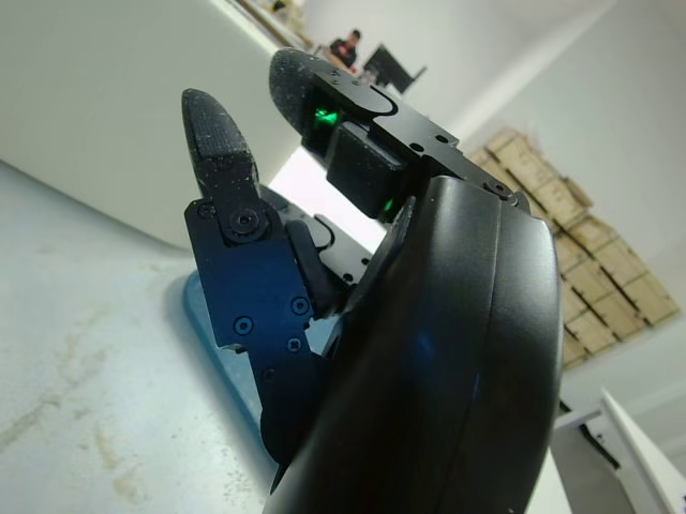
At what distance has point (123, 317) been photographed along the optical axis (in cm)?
16.1

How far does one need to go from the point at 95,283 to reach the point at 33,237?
3.6cm

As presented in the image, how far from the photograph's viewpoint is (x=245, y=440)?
16.2 centimetres

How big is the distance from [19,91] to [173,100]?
69 millimetres

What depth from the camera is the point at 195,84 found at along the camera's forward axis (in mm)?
156

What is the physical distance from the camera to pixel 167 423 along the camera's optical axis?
0.14 metres

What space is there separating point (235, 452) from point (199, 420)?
0.02 metres

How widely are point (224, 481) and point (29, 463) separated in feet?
0.24

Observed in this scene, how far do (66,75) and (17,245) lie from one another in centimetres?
8.3

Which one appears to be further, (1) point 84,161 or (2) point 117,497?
(1) point 84,161

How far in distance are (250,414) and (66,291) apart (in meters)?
0.11

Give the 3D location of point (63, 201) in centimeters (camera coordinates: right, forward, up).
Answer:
(-14.9, 17.8, 2.8)

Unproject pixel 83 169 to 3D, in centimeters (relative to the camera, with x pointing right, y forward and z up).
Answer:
(-13.3, 17.1, 4.4)

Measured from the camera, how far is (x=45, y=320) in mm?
139

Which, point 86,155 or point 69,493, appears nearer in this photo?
point 69,493

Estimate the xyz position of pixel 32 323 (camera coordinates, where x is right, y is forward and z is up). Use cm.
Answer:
(-12.7, 13.5, -3.1)

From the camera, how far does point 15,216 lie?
15.6cm

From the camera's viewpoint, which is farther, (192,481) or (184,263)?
(184,263)

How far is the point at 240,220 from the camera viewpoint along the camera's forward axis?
0.248 ft

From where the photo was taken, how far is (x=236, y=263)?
0.07 meters

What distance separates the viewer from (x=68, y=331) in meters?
0.14
